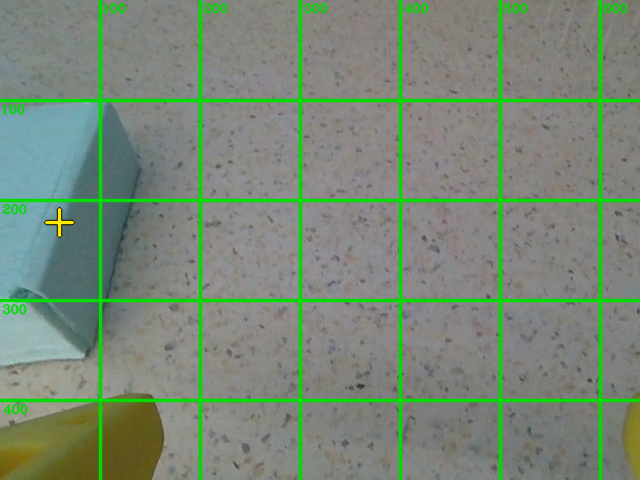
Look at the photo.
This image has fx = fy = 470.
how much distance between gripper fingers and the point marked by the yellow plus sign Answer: 14.5 cm.
